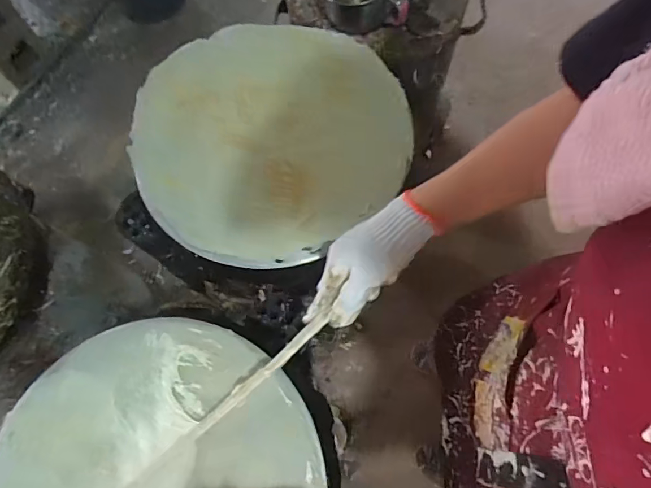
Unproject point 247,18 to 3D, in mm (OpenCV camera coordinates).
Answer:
(-346, -995, 1989)

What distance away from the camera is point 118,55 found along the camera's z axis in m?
1.910

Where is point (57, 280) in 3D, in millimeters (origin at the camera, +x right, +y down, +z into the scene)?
(-464, 63, 781)

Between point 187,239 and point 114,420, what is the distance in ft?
0.760

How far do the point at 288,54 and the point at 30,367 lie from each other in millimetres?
665

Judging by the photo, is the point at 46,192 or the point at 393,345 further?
the point at 46,192

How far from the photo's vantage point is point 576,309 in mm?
302

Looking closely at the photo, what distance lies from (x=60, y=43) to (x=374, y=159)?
1782 millimetres

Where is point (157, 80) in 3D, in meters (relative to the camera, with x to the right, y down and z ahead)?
(-0.253, -0.246, 0.676)

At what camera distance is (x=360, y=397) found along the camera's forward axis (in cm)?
131.2

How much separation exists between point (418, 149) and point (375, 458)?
0.976m

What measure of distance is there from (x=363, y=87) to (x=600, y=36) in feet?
1.225

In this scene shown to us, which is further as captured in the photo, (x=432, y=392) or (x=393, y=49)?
(x=432, y=392)

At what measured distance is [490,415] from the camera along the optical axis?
471 millimetres

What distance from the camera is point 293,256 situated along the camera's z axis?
587mm

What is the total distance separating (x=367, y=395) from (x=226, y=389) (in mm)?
870

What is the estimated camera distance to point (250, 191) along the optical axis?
24.41 inches

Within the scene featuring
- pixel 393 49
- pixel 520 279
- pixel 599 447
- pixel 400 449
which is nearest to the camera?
pixel 599 447

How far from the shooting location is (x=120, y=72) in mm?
1917

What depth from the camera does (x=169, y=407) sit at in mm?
521

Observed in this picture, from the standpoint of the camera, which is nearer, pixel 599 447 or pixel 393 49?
pixel 599 447

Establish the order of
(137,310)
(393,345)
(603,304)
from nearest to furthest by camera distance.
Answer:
1. (603,304)
2. (137,310)
3. (393,345)

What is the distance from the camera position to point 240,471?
19.08 inches
